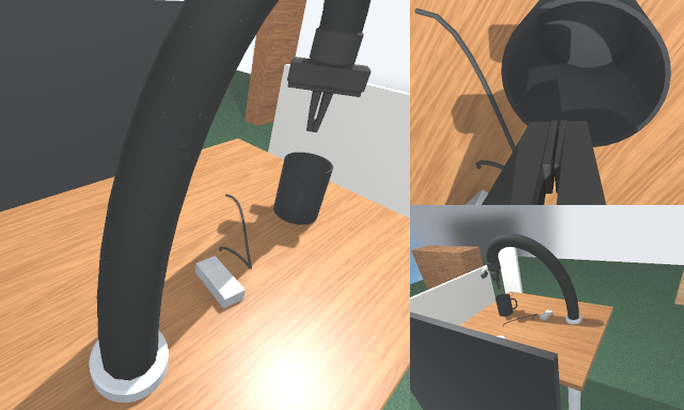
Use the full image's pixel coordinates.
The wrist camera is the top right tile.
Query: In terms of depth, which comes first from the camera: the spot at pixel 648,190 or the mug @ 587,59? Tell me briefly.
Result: The mug @ 587,59, I think.
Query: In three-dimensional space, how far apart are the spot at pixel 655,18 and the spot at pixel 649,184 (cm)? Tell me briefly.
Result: Somewhere around 20.2 centimeters.
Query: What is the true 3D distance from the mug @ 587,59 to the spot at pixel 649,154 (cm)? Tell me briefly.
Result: Somewhere around 13.7 centimeters.
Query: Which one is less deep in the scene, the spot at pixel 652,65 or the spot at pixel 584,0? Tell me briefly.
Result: The nearer one is the spot at pixel 584,0.
